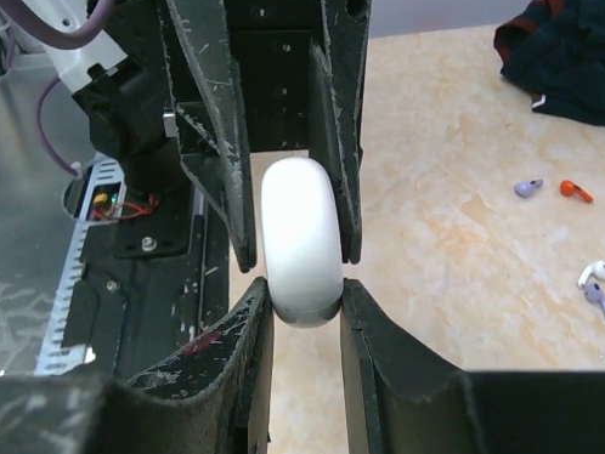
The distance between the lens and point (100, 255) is 46.1 centimetres.
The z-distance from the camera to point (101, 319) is 41.6 centimetres.
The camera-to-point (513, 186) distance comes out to 47.0 centimetres.
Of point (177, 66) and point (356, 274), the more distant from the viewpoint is point (356, 274).
